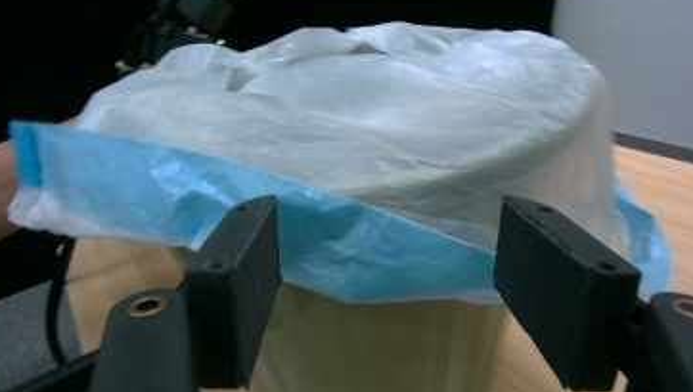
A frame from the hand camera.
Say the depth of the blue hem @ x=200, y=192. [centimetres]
It's roughly 12.6 centimetres from the lens.
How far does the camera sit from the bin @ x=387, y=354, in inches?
It's roughly 6.7 inches from the lens.
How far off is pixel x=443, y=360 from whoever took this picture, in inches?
That's 7.1 inches.
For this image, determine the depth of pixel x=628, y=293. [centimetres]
6.8 centimetres.
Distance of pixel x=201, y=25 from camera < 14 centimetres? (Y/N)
N
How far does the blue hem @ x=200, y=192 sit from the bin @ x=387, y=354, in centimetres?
I'd say 10.1 centimetres.
